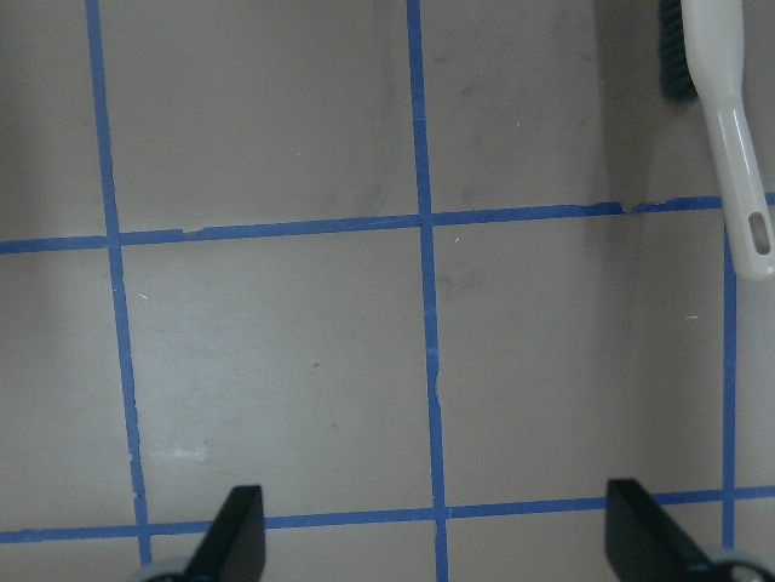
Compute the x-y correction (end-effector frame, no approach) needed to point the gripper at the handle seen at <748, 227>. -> 21.4 cm right and 7.9 cm up in the tool frame.
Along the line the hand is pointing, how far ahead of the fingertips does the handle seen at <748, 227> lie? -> Roughly 20.6 cm ahead of the tips.
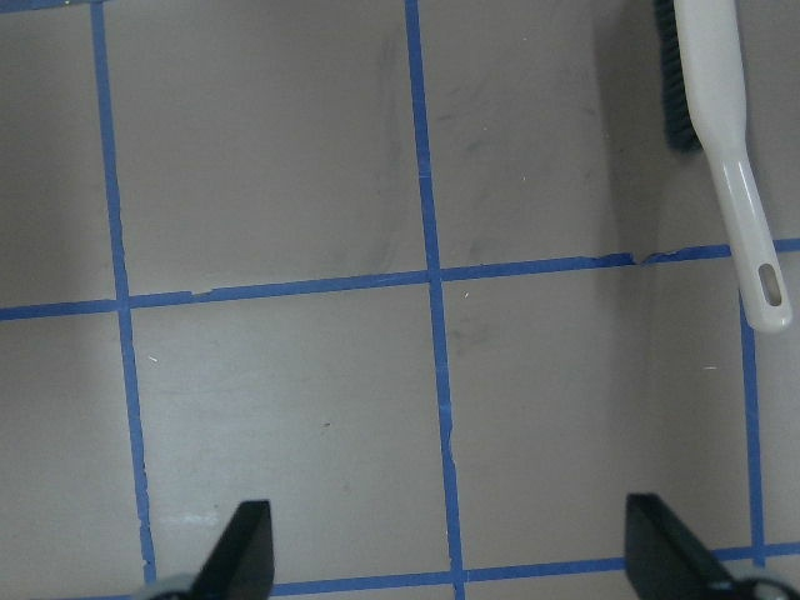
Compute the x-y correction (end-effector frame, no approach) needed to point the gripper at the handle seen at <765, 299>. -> 21.1 cm right and 3.9 cm up in the tool frame.
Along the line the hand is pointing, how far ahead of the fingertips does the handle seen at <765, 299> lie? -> Roughly 20.5 cm ahead of the tips.
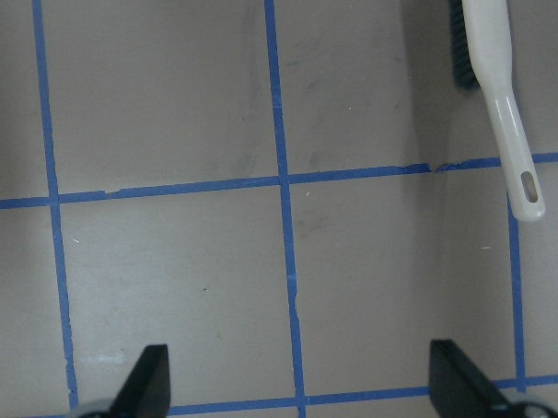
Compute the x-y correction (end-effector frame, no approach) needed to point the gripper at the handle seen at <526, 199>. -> 20.7 cm right and 3.6 cm up in the tool frame.
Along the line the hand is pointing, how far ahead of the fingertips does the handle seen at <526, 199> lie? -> Roughly 20.8 cm ahead of the tips.
